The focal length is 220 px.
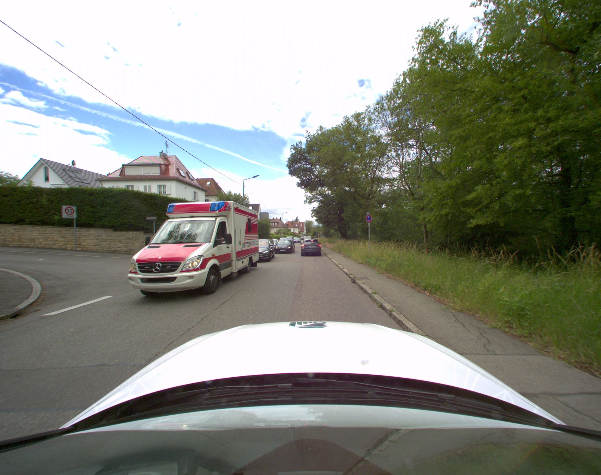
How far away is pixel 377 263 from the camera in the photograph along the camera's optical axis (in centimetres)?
1024

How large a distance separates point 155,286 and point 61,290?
4.27m

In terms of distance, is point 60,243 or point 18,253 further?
point 60,243

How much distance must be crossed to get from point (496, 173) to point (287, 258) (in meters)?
12.7

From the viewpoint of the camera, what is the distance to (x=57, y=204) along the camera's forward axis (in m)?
15.8

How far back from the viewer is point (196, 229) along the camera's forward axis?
8255mm

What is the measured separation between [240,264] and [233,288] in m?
1.61

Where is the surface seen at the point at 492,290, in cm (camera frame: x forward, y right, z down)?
(414, 347, 98)

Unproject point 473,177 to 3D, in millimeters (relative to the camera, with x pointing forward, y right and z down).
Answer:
(10095, 7595, -2612)

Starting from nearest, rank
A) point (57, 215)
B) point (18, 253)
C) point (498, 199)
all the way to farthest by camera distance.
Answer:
point (498, 199) → point (18, 253) → point (57, 215)

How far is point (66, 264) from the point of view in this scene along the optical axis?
11.4 meters

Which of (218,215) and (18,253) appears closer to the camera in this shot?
(218,215)

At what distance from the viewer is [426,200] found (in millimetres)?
11622

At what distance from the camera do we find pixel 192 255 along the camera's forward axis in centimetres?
565

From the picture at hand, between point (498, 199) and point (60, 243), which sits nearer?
point (498, 199)

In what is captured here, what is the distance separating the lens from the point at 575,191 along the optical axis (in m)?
5.86

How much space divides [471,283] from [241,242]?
7.09 meters

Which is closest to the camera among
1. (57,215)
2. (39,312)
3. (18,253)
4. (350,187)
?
(39,312)

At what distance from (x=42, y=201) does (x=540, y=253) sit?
29451 millimetres

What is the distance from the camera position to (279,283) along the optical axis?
755 cm

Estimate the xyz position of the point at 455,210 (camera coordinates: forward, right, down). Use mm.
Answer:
(9381, 6290, -1064)

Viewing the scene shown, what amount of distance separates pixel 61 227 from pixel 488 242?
2745 centimetres

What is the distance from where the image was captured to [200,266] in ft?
18.7
